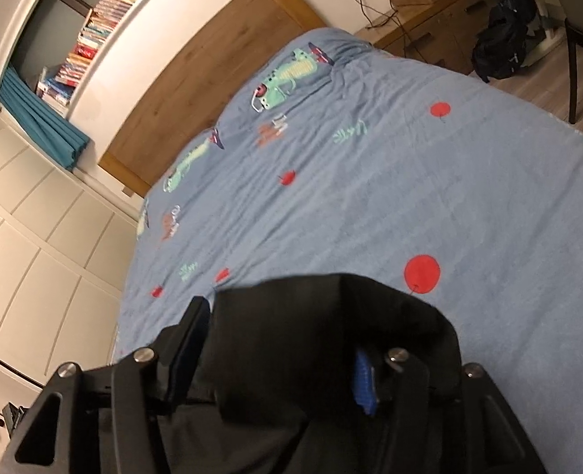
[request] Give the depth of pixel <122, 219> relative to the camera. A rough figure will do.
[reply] 173 cm
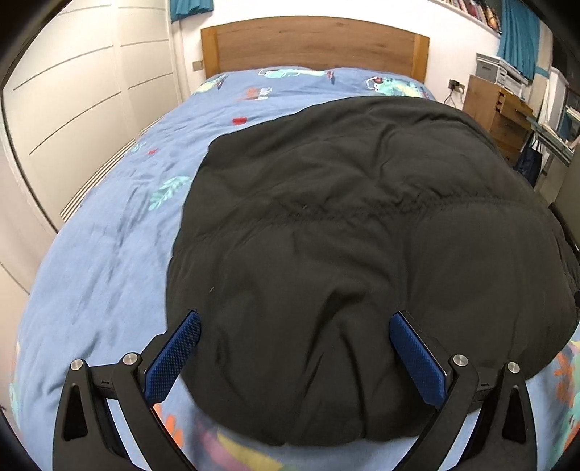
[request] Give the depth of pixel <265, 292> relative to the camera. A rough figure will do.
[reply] 12 cm
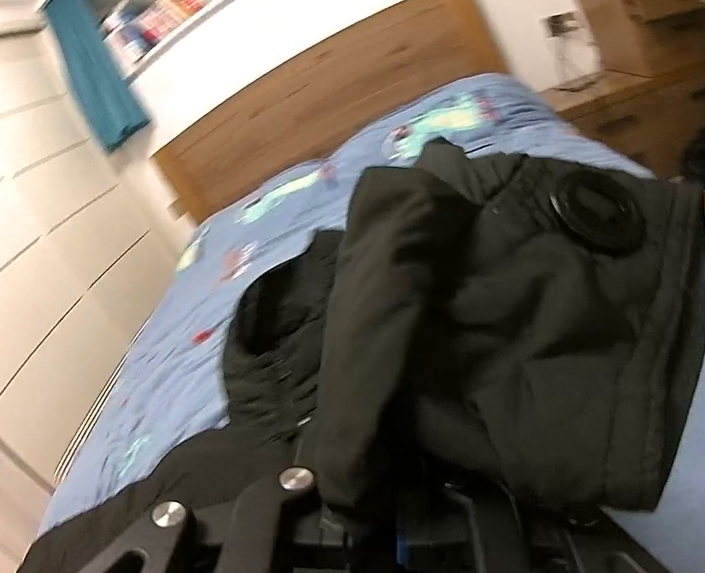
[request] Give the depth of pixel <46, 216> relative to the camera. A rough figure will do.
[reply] 135 cm
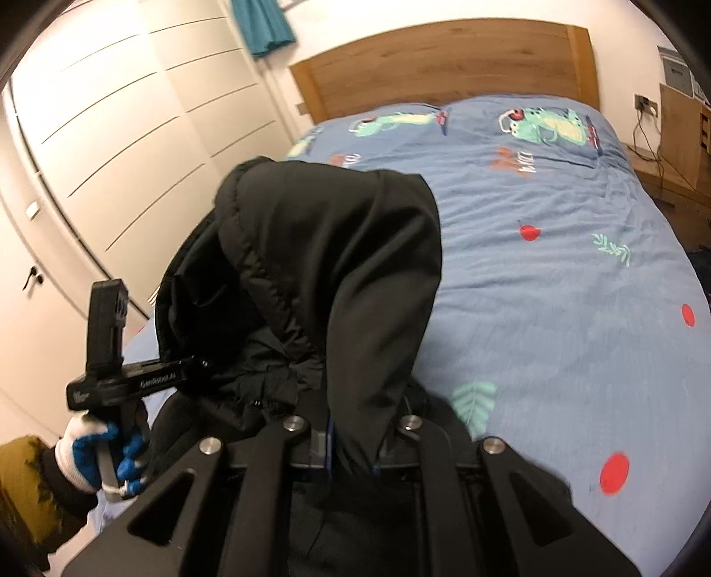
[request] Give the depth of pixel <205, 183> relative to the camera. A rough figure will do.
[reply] 113 cm
